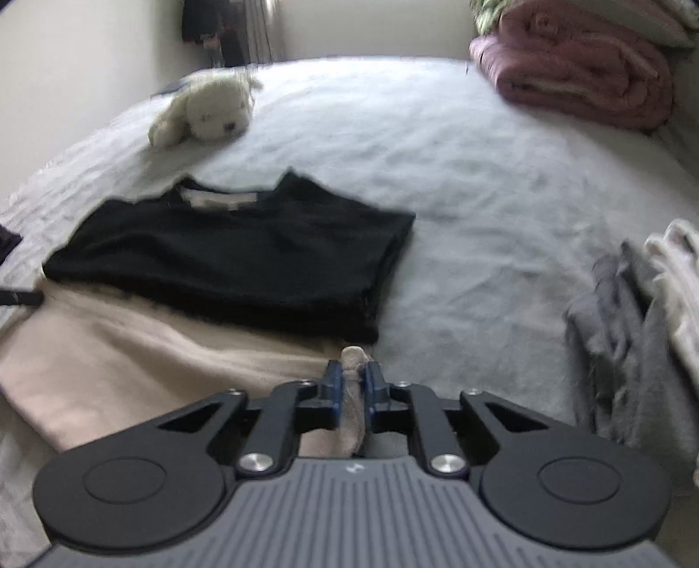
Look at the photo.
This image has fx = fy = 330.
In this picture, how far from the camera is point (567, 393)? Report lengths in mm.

Around 156 millimetres.

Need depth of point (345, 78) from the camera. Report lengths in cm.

Approximately 78.7 centimetres.

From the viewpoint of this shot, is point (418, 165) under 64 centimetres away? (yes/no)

Yes

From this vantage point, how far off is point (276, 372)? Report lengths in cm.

The camera is 15.2 centimetres from point (276, 372).

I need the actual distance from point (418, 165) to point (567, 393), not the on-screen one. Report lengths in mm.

They're about 293 millimetres apart.

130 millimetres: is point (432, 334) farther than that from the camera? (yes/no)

Yes

